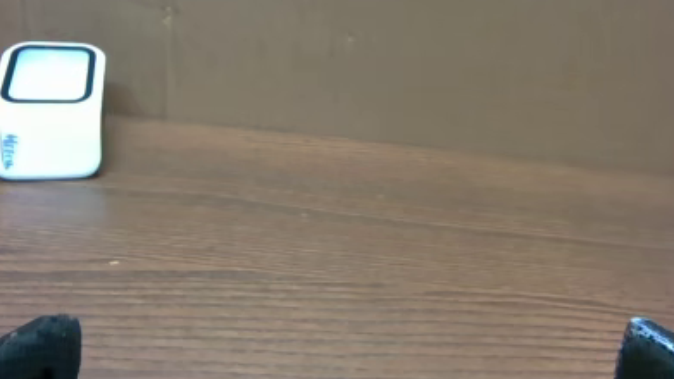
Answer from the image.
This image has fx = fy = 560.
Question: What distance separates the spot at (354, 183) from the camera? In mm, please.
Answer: I'd say 556 mm.

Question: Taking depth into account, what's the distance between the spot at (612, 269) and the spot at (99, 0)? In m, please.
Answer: 0.567 m

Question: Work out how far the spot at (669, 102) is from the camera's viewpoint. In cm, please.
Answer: Close to 64.1 cm.

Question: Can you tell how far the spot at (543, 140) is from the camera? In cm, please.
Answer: 66.3 cm from the camera.

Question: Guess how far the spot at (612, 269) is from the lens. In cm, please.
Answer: Estimated at 47.4 cm.

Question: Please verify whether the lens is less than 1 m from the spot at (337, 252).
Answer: Yes.

